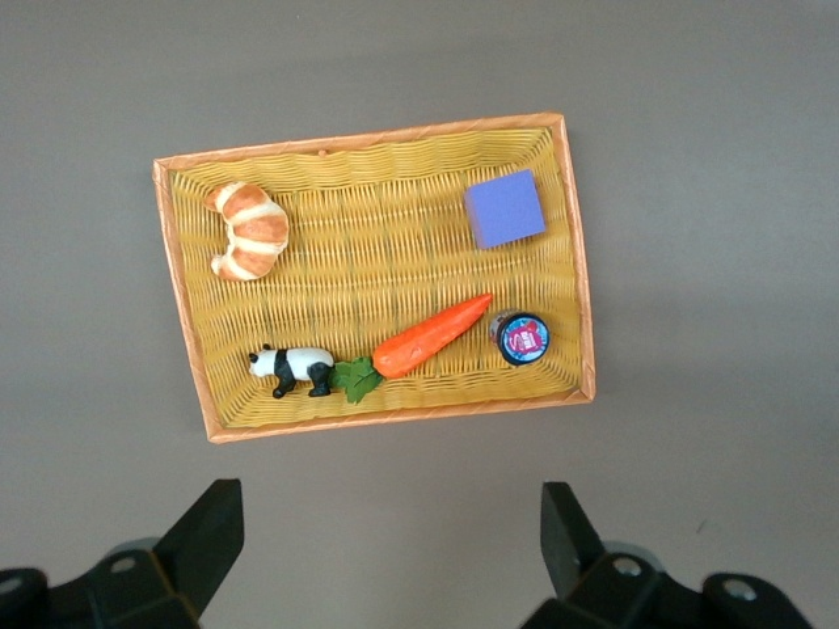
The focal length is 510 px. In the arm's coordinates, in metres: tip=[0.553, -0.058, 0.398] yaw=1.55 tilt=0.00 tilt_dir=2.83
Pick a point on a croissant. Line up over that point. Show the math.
Croissant: pixel (257, 222)
Where the gripper would land: (414, 350)
Offset right in the image: about -0.151 m
Offset up in the image: about 0.132 m
Image right, in the arm's axes = (cos(yaw), sin(yaw)) = (cos(1.55), sin(1.55)) = (0.021, 1.000)
Image up, in the arm's axes = (-sin(yaw), cos(yaw)) = (-1.000, 0.021)
Move = offset right * image right + offset up * image up = -0.151 * (0.021, 1.000) + 0.132 * (-1.000, 0.021) = (-0.135, -0.148) m
Target = tip + move = (0.553, -0.058) + (-0.135, -0.148) = (0.418, -0.206) m
Distance to move = sqrt((-0.135)^2 + (-0.148)^2) = 0.200 m
Lined up already (within 0.02 m)? 0.200 >= 0.02, so no
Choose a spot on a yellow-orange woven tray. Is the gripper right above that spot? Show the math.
Yellow-orange woven tray: pixel (383, 254)
Where the gripper would land: (414, 350)
Offset right in the image: about -0.032 m
Offset up in the image: about 0.099 m
Image right, in the arm's axes = (cos(yaw), sin(yaw)) = (cos(1.55), sin(1.55)) = (0.021, 1.000)
Image up, in the arm's axes = (-sin(yaw), cos(yaw)) = (-1.000, 0.021)
Move = offset right * image right + offset up * image up = -0.032 * (0.021, 1.000) + 0.099 * (-1.000, 0.021) = (-0.100, -0.030) m
Target = tip + move = (0.553, -0.058) + (-0.100, -0.030) = (0.453, -0.088) m
Distance to move = sqrt((-0.100)^2 + (-0.030)^2) = 0.104 m
Lined up (within 0.02 m)? 0.104 >= 0.02, so no
